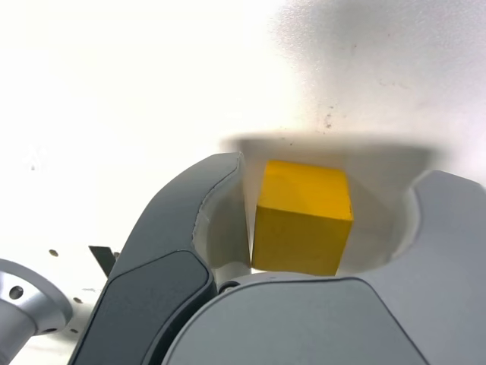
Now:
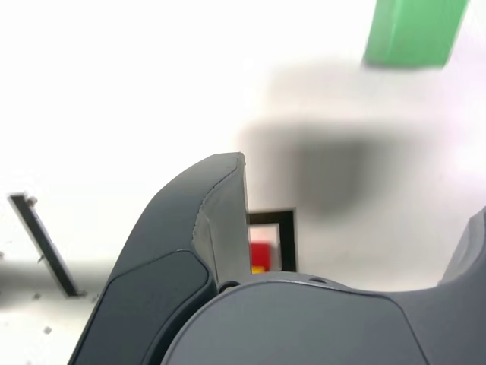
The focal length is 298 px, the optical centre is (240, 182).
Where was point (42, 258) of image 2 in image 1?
hidden
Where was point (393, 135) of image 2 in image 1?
out of view
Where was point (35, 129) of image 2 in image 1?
[131, 178]
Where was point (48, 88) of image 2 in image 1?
[157, 127]
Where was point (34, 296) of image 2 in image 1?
hidden
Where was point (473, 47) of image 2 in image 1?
out of view
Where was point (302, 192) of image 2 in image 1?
out of view
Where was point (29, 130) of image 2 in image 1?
[124, 178]
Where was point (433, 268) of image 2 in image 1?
out of view
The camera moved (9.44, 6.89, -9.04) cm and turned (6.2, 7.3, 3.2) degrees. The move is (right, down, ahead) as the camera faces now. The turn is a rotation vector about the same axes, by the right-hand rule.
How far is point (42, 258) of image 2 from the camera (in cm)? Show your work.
In image 1: hidden, so can't triangulate
Depth ≈ 33.9 cm
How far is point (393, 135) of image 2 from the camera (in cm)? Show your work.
In image 1: out of view, so can't triangulate
Depth ≈ 24.4 cm
